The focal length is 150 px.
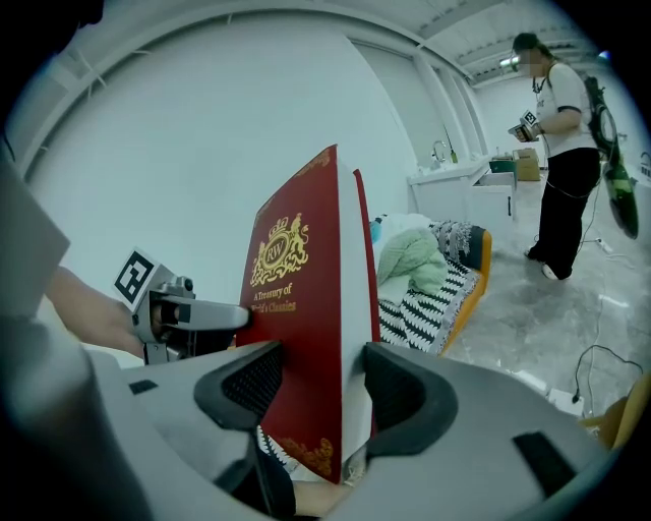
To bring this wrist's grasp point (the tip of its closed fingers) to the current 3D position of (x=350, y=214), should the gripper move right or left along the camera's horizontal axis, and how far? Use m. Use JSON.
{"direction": "right", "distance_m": 0.027}

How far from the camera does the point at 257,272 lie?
0.14 m

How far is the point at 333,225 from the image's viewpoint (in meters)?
0.11

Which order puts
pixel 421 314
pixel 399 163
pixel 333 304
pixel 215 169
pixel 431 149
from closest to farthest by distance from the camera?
1. pixel 333 304
2. pixel 421 314
3. pixel 215 169
4. pixel 399 163
5. pixel 431 149

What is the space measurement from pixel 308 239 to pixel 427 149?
178.5 centimetres

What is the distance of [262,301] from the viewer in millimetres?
130

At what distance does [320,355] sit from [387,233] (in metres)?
0.91

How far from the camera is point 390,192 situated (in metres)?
1.04

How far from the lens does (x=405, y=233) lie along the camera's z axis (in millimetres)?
639

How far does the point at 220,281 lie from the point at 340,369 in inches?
33.42

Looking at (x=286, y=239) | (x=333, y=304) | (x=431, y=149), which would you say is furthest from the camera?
(x=431, y=149)

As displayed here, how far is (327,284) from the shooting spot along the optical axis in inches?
4.02

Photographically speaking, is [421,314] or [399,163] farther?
[399,163]

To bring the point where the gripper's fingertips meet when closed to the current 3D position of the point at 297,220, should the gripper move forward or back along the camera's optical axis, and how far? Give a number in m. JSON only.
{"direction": "forward", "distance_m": 0.023}

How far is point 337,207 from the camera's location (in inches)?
4.46

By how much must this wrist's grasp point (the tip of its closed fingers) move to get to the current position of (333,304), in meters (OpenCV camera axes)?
(0.011, -0.026, -0.010)

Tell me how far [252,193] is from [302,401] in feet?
2.74

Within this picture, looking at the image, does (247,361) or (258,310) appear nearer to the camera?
(247,361)

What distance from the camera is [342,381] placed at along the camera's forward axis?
0.08 m

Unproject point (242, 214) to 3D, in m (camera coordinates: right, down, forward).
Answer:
(-0.420, -0.241, 0.701)

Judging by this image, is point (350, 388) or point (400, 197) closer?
point (350, 388)

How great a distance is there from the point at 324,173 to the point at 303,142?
87.1 centimetres

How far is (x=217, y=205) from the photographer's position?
0.64 m

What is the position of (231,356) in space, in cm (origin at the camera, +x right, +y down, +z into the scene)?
(-5.3, 5.3, 7.0)

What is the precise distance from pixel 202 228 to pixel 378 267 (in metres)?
0.88

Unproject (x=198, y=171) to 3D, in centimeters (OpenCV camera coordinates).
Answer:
(-62.8, -44.8, 56.5)

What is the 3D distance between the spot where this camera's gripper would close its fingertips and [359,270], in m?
0.06
